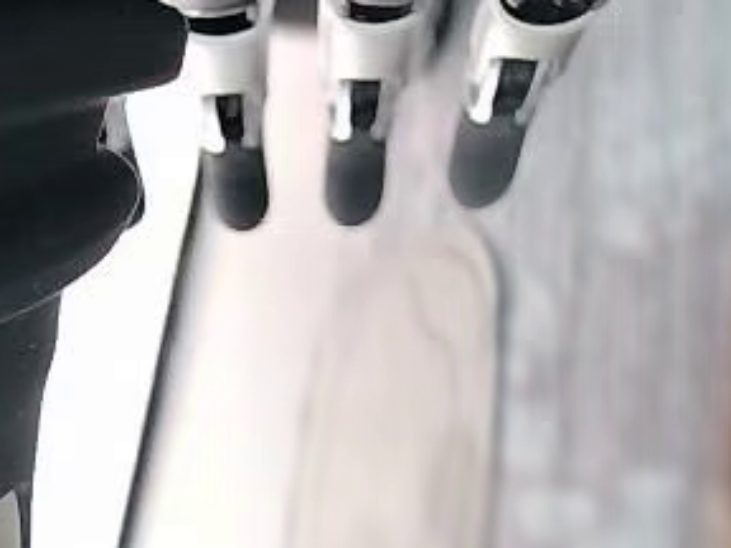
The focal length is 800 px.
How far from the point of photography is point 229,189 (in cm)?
18.0

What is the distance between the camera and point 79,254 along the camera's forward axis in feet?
0.215

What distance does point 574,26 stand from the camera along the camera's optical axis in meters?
0.159

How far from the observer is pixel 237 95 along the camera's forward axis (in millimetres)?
151

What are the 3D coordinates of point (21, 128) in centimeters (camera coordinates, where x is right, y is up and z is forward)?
(-2.4, 1.0, 5.6)

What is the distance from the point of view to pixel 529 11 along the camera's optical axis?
0.505ft

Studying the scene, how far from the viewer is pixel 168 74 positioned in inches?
2.86

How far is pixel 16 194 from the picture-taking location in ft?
0.192

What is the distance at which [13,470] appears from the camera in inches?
2.72

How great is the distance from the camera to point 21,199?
59 mm
